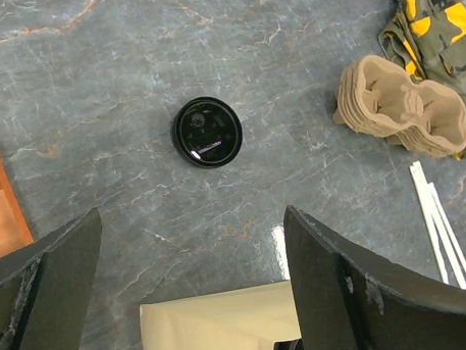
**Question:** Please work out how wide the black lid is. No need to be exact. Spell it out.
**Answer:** nine centimetres

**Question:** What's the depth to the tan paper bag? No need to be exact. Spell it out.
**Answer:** twenty-seven centimetres

